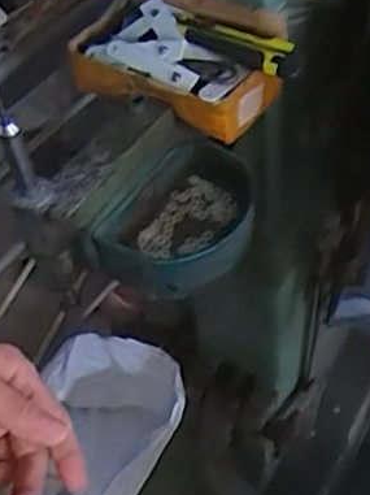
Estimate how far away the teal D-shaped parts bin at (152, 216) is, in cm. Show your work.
Endpoints: (235, 155), (128, 285)
Actual size: about 15.8 cm
Size in pixels = sqrt((235 - 128)^2 + (285 - 155)^2) = 168 px
Focal length: about 720 px
Distance from the camera = focal length * actual size / size in pixels = 720 * 15.8 / 168 = 67.7 cm
